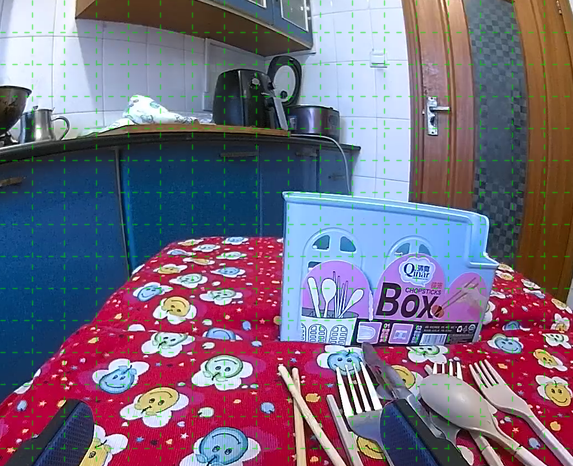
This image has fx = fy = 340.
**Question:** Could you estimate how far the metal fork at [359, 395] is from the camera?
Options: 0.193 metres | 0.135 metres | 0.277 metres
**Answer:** 0.193 metres

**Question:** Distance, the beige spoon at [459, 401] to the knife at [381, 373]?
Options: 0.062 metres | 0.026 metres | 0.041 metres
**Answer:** 0.062 metres

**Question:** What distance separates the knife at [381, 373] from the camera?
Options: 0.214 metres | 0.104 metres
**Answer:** 0.214 metres

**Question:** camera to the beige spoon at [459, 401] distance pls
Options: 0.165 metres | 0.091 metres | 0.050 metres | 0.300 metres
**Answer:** 0.165 metres

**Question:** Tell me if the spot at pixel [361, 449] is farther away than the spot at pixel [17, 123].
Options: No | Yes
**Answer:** No

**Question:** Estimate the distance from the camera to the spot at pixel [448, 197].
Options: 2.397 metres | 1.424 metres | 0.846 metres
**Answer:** 1.424 metres

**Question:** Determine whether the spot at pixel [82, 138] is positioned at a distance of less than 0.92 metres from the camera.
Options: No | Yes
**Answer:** Yes

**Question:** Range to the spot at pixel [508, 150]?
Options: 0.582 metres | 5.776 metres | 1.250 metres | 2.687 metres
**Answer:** 1.250 metres

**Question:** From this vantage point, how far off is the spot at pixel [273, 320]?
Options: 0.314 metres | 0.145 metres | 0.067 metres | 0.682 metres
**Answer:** 0.314 metres

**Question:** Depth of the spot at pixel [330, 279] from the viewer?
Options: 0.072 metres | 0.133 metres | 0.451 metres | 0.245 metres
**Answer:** 0.245 metres

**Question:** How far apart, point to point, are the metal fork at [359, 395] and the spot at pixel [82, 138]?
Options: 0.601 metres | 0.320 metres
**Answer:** 0.601 metres

